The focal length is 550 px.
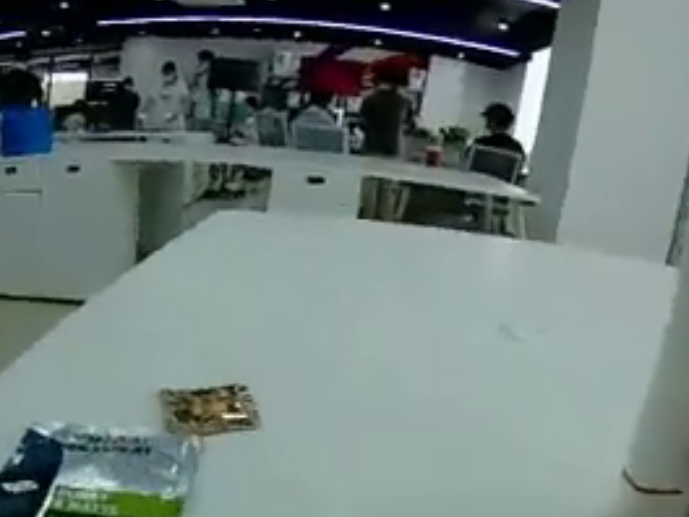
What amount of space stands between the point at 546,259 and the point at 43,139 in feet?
9.098

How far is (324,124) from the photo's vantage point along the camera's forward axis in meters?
4.025

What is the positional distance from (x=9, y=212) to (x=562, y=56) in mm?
3109

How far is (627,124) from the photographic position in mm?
2525

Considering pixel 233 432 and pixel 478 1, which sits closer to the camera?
pixel 233 432

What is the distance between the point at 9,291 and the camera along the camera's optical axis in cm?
259.7

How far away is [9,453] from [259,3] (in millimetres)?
5837

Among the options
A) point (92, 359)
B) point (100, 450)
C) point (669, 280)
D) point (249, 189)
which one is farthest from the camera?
point (249, 189)

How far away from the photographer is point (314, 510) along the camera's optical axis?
257mm

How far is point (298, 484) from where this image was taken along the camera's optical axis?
279 mm

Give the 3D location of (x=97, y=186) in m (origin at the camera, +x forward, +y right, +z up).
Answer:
(2.504, -1.214, 0.387)

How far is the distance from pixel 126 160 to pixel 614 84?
2416 mm

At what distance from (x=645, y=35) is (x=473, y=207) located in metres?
1.464

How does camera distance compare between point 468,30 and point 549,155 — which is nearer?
point 549,155

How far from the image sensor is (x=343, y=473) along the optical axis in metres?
0.292

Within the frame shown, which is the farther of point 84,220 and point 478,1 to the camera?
point 478,1

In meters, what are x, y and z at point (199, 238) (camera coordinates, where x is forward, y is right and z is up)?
(0.831, -0.224, 0.035)

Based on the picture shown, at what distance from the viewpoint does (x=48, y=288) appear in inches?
102.33

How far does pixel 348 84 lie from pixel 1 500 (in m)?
5.102

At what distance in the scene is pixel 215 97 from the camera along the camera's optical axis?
508.3cm

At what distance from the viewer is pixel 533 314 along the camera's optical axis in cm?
61.5

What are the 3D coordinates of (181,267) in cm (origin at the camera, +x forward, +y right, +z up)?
(67.4, -20.6, -0.6)

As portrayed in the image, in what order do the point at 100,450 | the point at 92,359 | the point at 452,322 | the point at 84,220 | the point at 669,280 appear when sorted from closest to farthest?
1. the point at 100,450
2. the point at 92,359
3. the point at 452,322
4. the point at 669,280
5. the point at 84,220
